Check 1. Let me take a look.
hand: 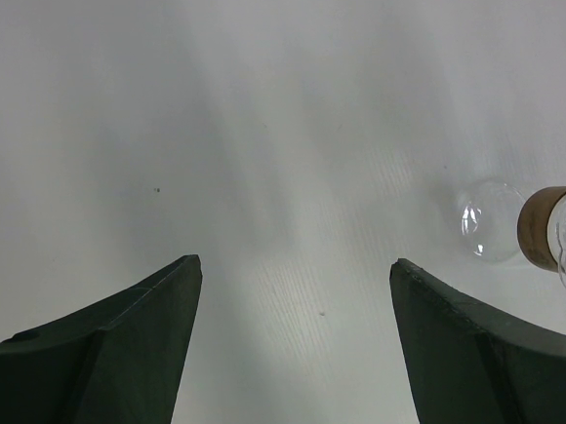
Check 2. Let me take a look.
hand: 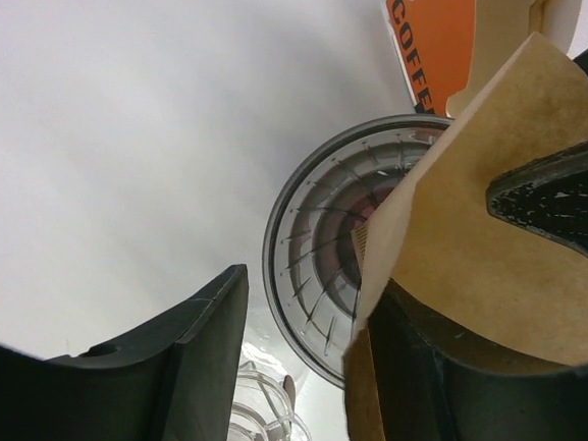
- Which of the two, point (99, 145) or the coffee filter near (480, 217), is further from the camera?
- Point (99, 145) is farther.
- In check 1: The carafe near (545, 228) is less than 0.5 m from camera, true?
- Yes.
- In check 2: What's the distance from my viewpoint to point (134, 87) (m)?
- Around 0.348 m.
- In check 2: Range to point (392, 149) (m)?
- Maybe 0.147 m.
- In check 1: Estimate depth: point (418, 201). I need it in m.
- It's 0.368 m away.
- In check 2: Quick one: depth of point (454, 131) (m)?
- Looks like 0.125 m.
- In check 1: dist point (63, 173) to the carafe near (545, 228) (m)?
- Roughly 0.388 m in a straight line.
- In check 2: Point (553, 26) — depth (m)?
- 0.236 m from the camera.
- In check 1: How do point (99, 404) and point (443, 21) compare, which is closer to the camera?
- It looks like point (99, 404) is nearer.
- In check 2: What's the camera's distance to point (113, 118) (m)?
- I'd estimate 0.352 m.
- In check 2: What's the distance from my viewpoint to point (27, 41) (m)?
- I'd say 0.351 m.
